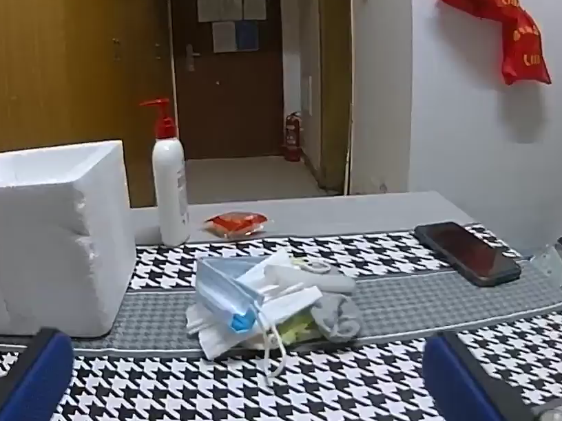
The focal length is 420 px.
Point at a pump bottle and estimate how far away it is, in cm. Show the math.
Pixel: (171, 184)
Opposite edges: (158, 98), (179, 245)
Span in the image = sqrt((179 - 158)^2 + (245 - 98)^2) = 148 px
Actual span: about 20.1 cm
Depth = focal length * actual span / span in the image = 420 * 20.1 / 148 = 57.0 cm
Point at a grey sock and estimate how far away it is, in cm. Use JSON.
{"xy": [336, 318], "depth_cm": 36.7}
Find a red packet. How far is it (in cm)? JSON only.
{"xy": [237, 223], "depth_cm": 58.7}
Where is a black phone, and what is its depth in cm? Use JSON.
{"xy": [467, 254], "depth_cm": 48.3}
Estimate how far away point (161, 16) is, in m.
3.333
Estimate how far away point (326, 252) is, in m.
0.540
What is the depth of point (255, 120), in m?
4.025
